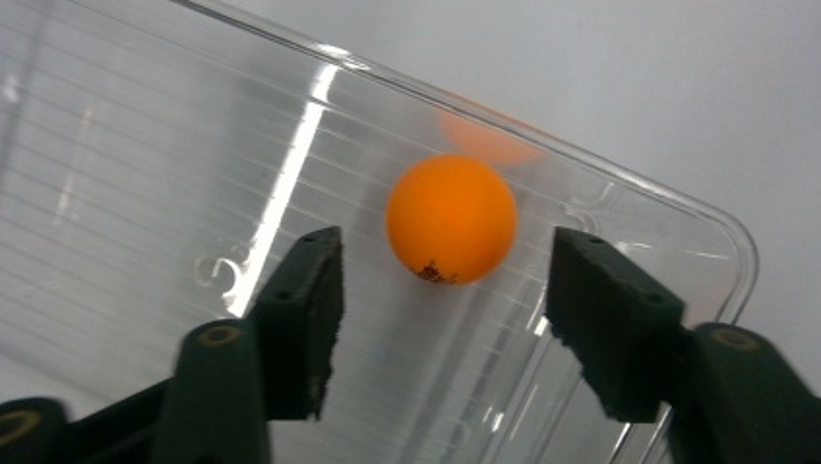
Input: More than 2 cm wide: is that true of the ball located at [450, 221]?
Output: Yep.
Input: Tell me the distance between the camera and the ball located at [450, 221].
Output: 11.7 cm.
